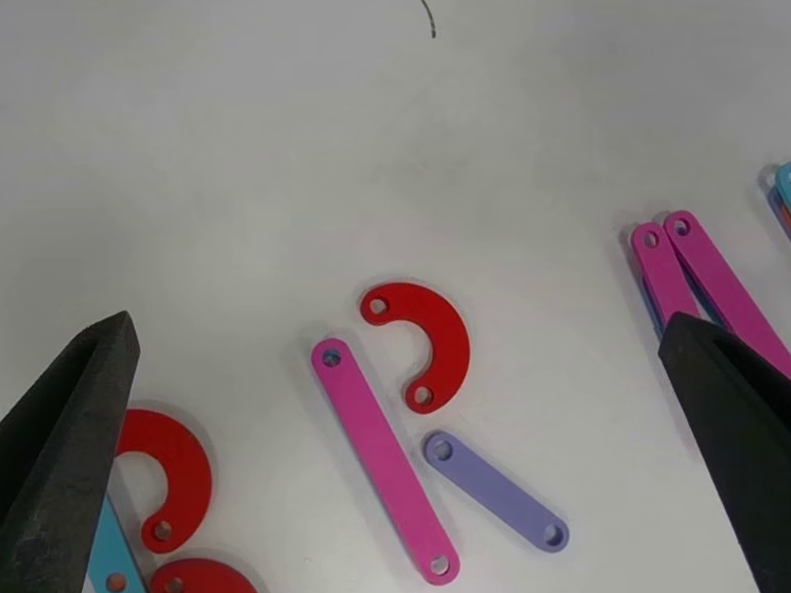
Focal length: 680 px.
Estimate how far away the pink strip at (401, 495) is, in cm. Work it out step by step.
Physical size ≈ 13.2 cm
Edge pixels: (321, 341), (448, 583)
Apparent size = √((448 − 321)² + (583 − 341)²) = 273 px
Depth = focal length × physical size / apparent size = 680 × 13.2 / 273 = 32.9 cm
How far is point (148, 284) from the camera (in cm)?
33.9
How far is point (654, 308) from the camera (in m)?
0.365
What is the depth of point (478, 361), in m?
0.353
